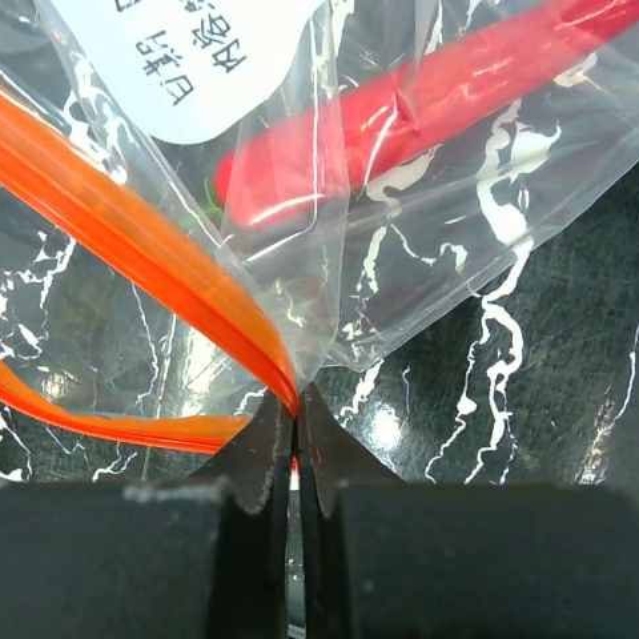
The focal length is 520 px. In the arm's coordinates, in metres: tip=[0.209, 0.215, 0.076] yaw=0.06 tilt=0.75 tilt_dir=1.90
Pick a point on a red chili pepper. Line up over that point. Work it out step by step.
Red chili pepper: at (429, 107)
Spot straight below the gripper: (334, 348)
Gap right in the image ≈ 0.034 m
Gap up in the image ≈ 0.090 m
Image right, in the arm's axes = (cos(yaw), sin(yaw)) = (cos(0.06), sin(0.06)) = (0.998, 0.060)
Image up, in the arm's axes = (-sin(yaw), cos(yaw)) = (-0.060, 0.998)
Move = gap right · image right + gap up · image up = 0.034 · (0.998, 0.060) + 0.090 · (-0.060, 0.998) = (0.029, 0.092) m
New position = tip + move = (0.209, 0.215) + (0.029, 0.092) = (0.238, 0.307) m
Length of the move = √(0.029² + 0.092²) = 0.096 m
Lined up before the move (within 0.02 m)? 0.096 ≥ 0.02, so no
